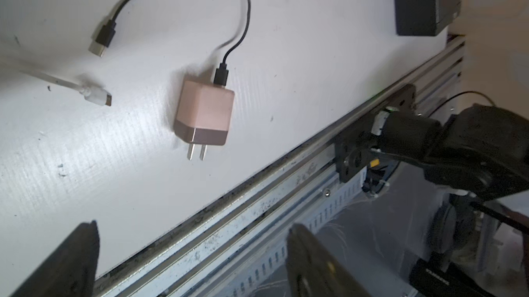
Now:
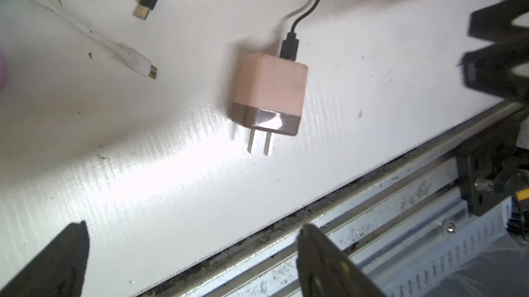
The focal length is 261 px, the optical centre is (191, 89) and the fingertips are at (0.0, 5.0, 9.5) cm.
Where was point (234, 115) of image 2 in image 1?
[177, 130]
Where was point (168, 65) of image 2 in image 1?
[121, 93]
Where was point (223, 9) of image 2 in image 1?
[169, 42]
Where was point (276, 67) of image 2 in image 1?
[211, 94]
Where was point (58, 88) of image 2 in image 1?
[18, 120]
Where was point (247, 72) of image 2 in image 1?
[188, 99]
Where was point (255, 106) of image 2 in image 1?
[194, 126]
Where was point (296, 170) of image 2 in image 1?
[222, 165]
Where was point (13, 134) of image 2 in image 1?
out of view
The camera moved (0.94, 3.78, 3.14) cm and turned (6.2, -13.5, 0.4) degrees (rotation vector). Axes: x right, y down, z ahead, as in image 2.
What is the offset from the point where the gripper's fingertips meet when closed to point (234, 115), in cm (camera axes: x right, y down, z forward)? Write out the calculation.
Match in image 1: (177, 130)
Lens distortion: small
With the camera's turn undone = (177, 130) rotated by (-6.2, 13.5, -0.4) degrees = (240, 160)
Parallax in y = 160 − 115 = 45 px
Pixels from centre = 160 − 89 = 71 px
Depth = (focal length × move down − pixels from centre × move ahead) / parallax = (261 × 3.78 − 71 × 3.14) / 45 = (986.58 − 222.94) / 45 = 763.64 / 45 = 17.0 cm
Right of the camera = (x − centre x) × depth / focal length = (234 − 191) × 17.0 / 261 = 2.8 cm
Down from the camera = (y − centre y) × depth / focal length = (115 − 89) × 17.0 / 261 = 1.7 cm
Offset = (right, down, depth) − fingertips = (2.8, 1.7, 17.0) − (0.0, 5.0, 9.5) = (2.8, -3.3, 7.5) cm
Between the fingers? no
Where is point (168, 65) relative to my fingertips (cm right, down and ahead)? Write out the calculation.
Match in image 1: (121, 93)
Lens distortion: small
With the camera's turn undone = (121, 93) rotated by (-6.2, 13.5, -0.4) degrees = (184, 121)
Parallax in y = 121 − 65 = 56 px
Pixels from centre = 121 − 89 = 32 px
Depth = (focal length × move down − pixels from centre × move ahead) / parallax = (261 × 3.78 − 32 × 3.14) / 56 = (986.58 − 100.48) / 56 = 886.1 / 56 = 15.8 cm
Right of the camera ≈ -1.4 cm
Down from the camera ≈ -1.3 cm
Offset = (right, down, depth) − fingertips = (-1.4, -1.3, 15.8) − (0.0, 5.0, 9.5) = (-1.4, -6.3, 6.3) cm
Between the fingers? no
